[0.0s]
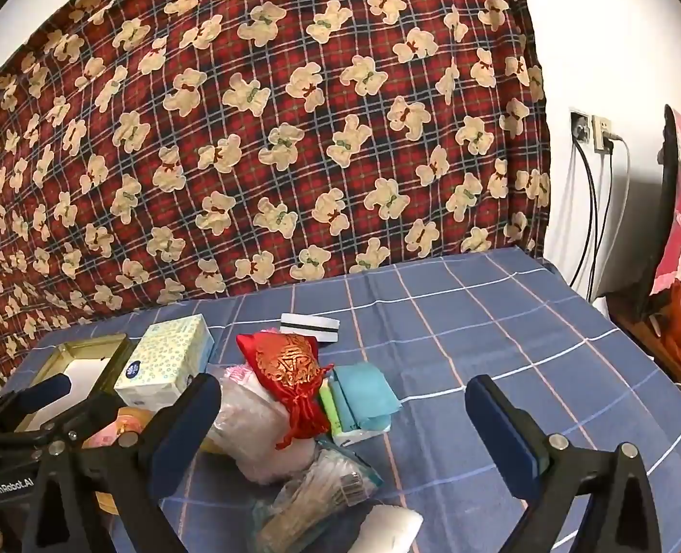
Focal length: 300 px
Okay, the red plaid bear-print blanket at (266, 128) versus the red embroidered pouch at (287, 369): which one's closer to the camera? The red embroidered pouch is the nearer one.
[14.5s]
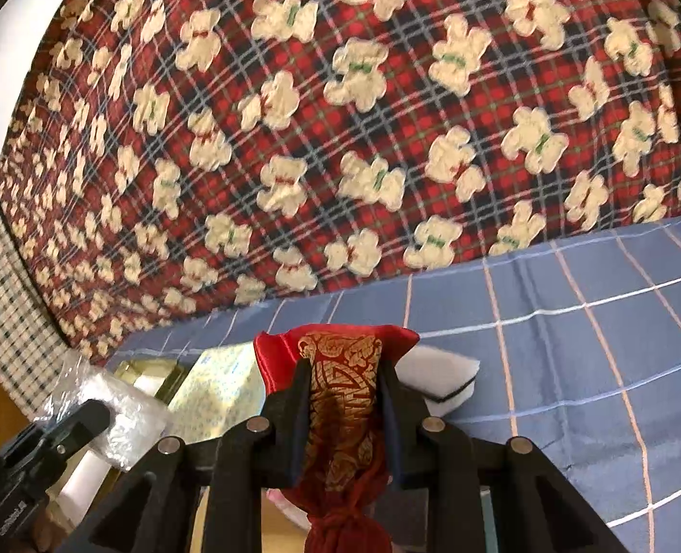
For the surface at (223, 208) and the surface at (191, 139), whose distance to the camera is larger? The more distant is the surface at (223, 208).
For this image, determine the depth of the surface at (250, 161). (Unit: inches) Estimated at 12.0 inches.
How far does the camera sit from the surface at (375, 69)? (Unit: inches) About 9.2 inches from the camera.
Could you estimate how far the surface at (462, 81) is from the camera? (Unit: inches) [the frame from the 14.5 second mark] 8.8 inches or so.
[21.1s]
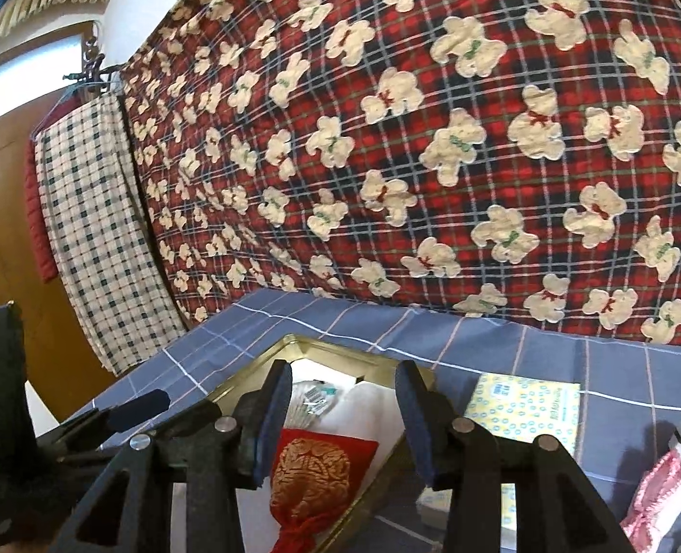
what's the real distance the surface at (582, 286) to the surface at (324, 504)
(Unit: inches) Around 13.4 inches.
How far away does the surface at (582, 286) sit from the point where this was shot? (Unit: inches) It's 10.2 inches away.
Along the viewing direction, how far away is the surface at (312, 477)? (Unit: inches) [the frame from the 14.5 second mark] 3.4 inches.
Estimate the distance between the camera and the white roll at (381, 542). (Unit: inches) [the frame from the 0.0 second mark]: Maybe 4.9 inches.
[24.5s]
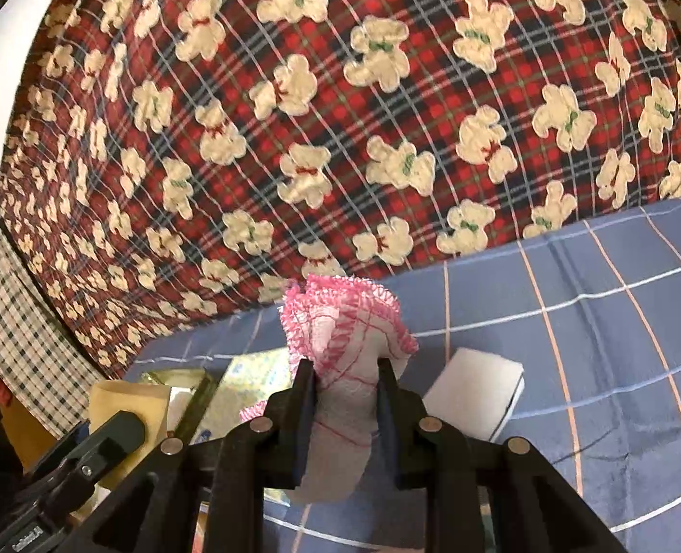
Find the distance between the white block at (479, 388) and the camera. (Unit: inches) That's 6.4 inches.
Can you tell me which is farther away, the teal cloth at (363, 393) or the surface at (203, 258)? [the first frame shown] The surface at (203, 258) is farther.
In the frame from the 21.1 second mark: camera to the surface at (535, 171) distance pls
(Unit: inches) 9.2 inches from the camera.
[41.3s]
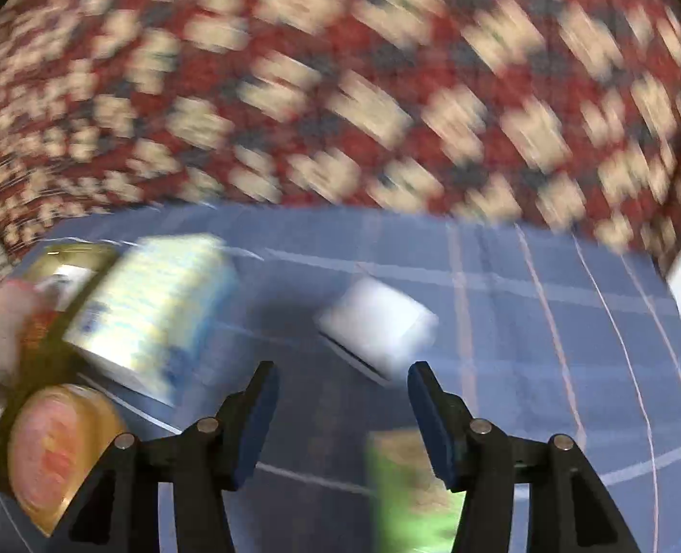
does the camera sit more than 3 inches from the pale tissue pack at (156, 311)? yes
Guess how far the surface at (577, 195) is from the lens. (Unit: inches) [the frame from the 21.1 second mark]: It's 8.6 inches away.
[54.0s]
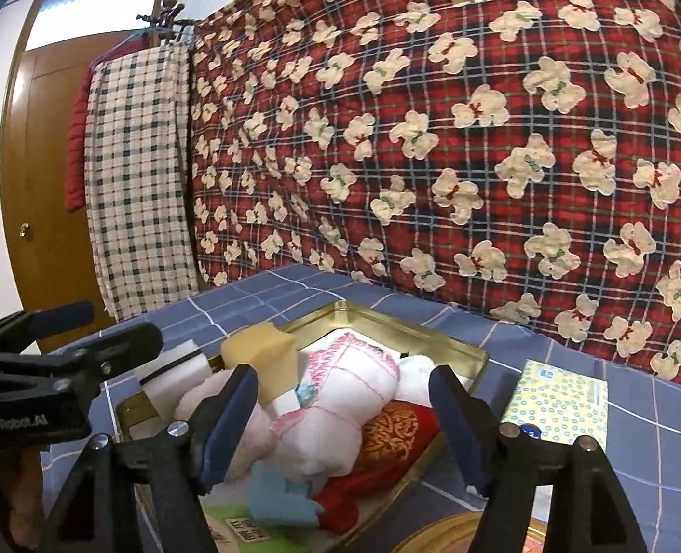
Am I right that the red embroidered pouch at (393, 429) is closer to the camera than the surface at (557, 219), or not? yes
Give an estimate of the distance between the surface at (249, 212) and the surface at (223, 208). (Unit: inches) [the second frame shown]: It comes to 1.4 inches.
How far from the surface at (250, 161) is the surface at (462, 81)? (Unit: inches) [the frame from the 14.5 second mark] Somewhere around 9.4 inches.
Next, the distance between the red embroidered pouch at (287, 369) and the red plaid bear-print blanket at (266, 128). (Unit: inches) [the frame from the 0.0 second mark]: Estimated: 13.6 inches.
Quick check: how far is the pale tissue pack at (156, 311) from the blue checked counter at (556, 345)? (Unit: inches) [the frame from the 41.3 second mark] Around 12.5 inches, point to point.
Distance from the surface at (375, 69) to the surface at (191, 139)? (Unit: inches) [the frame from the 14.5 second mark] Best guess: 8.7 inches.
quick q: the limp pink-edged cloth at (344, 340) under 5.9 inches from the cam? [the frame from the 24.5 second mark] yes
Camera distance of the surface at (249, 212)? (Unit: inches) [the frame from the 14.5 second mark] The surface at (249, 212) sits about 13.7 inches away.
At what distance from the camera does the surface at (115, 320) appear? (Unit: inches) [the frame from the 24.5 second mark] About 26.4 inches.
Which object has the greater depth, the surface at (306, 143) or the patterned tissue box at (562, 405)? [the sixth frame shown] The surface at (306, 143) is more distant.
